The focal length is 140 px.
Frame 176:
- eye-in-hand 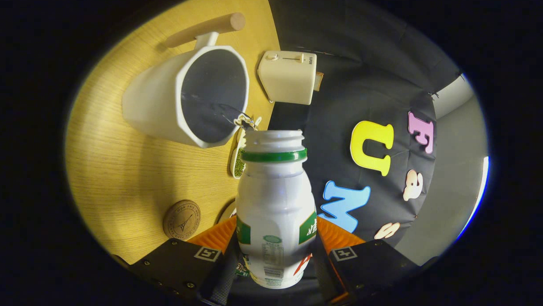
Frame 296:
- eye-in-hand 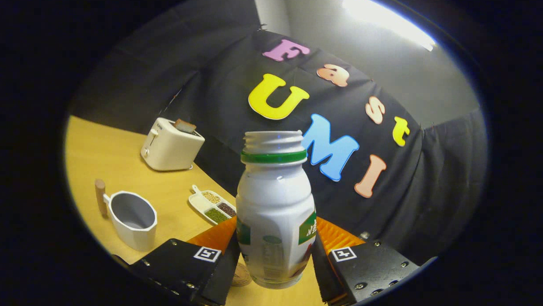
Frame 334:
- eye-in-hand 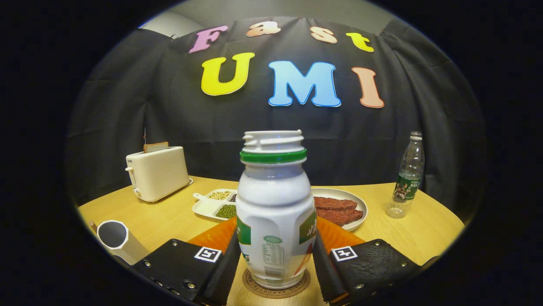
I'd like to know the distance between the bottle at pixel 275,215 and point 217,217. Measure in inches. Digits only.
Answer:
10.2
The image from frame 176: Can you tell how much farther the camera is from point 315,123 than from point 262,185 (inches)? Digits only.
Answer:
26.9
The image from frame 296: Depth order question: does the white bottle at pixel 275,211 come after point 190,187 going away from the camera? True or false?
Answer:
false
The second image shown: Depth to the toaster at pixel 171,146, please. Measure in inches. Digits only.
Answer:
16.1
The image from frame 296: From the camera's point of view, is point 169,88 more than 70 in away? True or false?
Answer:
false
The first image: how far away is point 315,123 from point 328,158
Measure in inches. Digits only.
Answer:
9.1
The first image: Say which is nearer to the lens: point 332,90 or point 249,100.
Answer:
point 249,100
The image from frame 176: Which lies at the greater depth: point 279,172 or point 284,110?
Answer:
point 284,110
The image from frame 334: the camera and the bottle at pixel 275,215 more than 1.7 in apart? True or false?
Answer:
true
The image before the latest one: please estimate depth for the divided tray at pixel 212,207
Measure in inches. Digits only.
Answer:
16.1
